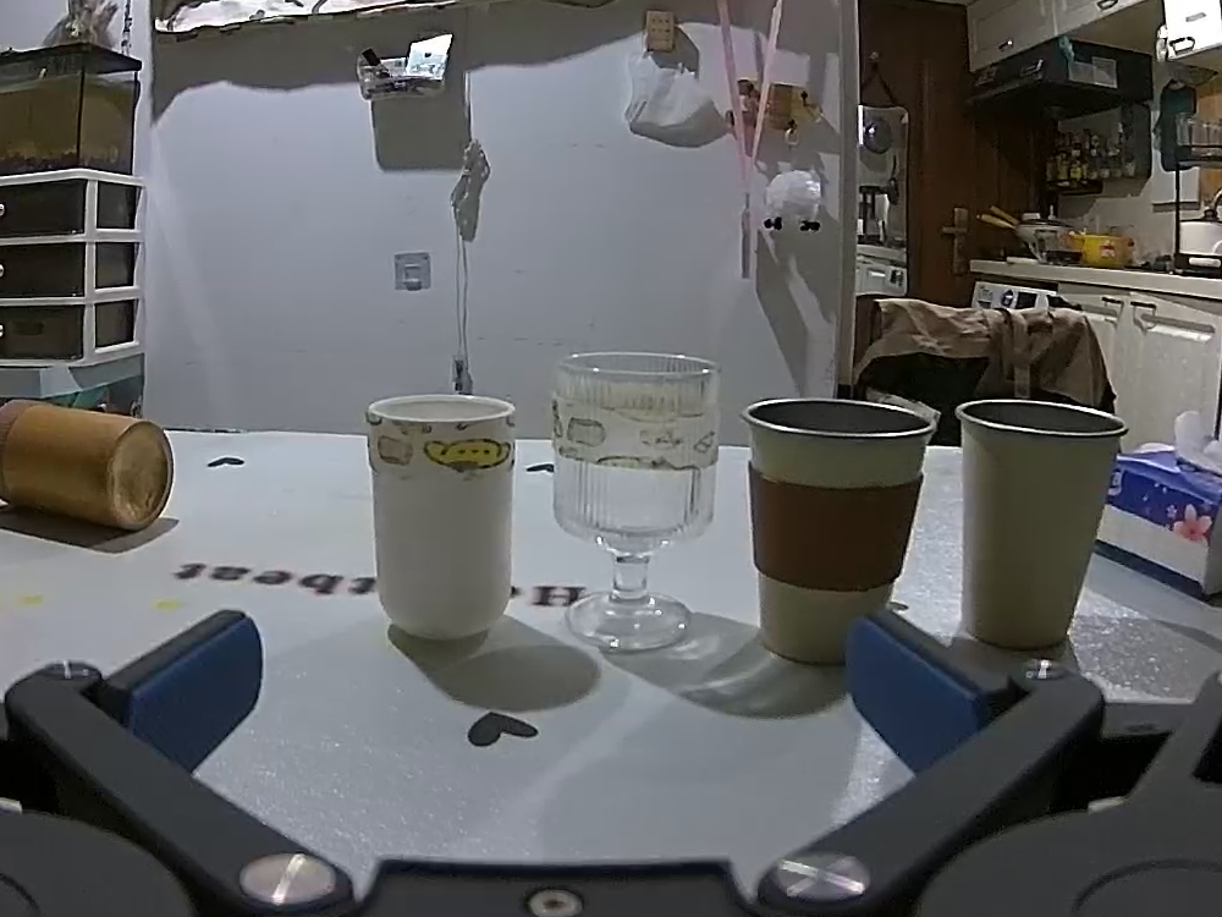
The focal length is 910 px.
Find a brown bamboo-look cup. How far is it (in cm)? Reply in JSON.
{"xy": [78, 460], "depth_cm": 49.1}
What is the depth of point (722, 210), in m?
1.34
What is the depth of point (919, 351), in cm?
132.0
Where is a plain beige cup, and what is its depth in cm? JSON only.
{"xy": [1030, 516], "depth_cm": 35.4}
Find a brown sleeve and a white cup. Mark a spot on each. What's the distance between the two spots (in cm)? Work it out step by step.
Brown sleeve: pixel (835, 523), depth ~ 35.0 cm
White cup: pixel (441, 510), depth ~ 37.3 cm
Difference across the image ~ 15.9 cm
Depth difference = 37.3 - 35.0 = 2.3 cm
Total distance = sqrt(difference across the image**2 + depth difference**2) = sqrt(15.9**2 + 2.3**2) = 16.1 cm
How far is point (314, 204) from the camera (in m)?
1.37
